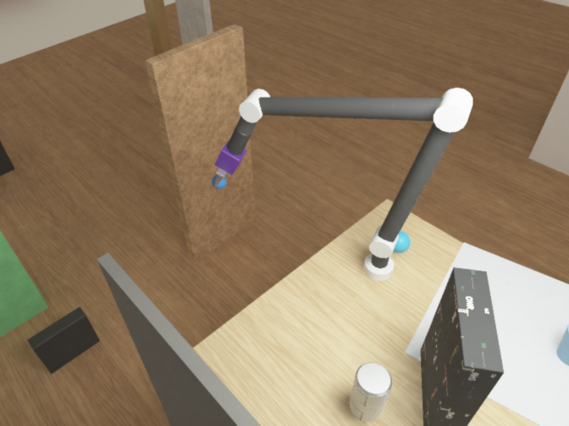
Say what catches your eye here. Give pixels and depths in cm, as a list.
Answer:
- box (460, 352): 73.1 cm
- can (370, 391): 84.2 cm

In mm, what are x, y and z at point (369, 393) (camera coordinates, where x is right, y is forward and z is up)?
(150, 842, -322)

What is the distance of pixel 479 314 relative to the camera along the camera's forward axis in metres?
0.763

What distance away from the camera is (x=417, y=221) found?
4.324 ft

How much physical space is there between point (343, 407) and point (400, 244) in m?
0.438

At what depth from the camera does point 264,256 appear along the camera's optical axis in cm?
240.1

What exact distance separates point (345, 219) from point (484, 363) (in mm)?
1899

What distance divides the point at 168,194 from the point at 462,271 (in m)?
2.177

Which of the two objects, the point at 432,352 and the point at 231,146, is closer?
the point at 432,352

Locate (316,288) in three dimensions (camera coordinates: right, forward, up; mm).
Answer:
(77, 1152, -187)

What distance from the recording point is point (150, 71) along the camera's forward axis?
1642mm

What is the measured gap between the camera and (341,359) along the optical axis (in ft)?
3.339

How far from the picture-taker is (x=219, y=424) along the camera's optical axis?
0.618 metres

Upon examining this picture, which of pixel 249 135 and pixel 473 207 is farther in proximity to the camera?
pixel 473 207

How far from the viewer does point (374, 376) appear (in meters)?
0.863

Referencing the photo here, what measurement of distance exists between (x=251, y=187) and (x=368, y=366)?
1.603m

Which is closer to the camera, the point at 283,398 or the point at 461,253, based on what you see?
the point at 283,398

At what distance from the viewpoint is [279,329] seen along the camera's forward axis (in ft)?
3.509
